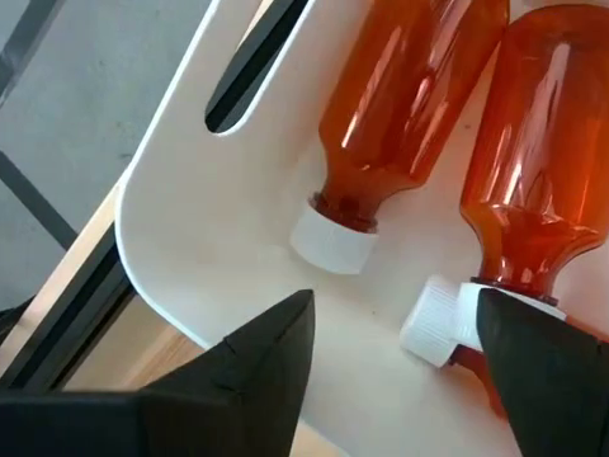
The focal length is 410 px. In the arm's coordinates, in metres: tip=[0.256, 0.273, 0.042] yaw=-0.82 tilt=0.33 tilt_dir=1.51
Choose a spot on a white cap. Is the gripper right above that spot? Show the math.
White cap: pixel (335, 248)
Going straight down, the gripper lands at: (420, 266)
Offset right in the image ≈ -0.024 m
Offset up in the image ≈ 0.010 m
Image right, in the arm's axes = (cos(yaw), sin(yaw)) = (cos(-0.82), sin(-0.82)) = (0.682, -0.731)
Image up, in the arm's axes = (-sin(yaw), cos(yaw)) = (0.731, 0.682)
Move = offset right × image right + offset up × image up = -0.024 × (0.682, -0.731) + 0.010 × (0.731, 0.682) = (-0.009, 0.024) m
Goal = tip + move = (0.256, 0.273) + (-0.009, 0.024) = (0.247, 0.297) m
Length of the move = √((-0.009)² + 0.024²) = 0.026 m
Lined up (within 0.02 m)? 0.026 ≥ 0.02, so no
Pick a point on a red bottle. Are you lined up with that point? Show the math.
Red bottle: pixel (546, 166)
Going straight down, the gripper lands at: (420, 266)
Offset right in the image ≈ 0.038 m
Offset up in the image ≈ 0.036 m
Image right, in the arm's axes = (cos(yaw), sin(yaw)) = (cos(-0.82), sin(-0.82)) = (0.682, -0.731)
Image up, in the arm's axes = (-sin(yaw), cos(yaw)) = (0.731, 0.682)
Move = offset right × image right + offset up × image up = 0.038 × (0.682, -0.731) + 0.036 × (0.731, 0.682) = (0.052, -0.003) m
Goal = tip + move = (0.256, 0.273) + (0.052, -0.003) = (0.308, 0.270) m
Length of the move = √(0.052² + (-0.003)²) = 0.052 m
Lined up (within 0.02 m)? 0.052 ≥ 0.02, so no
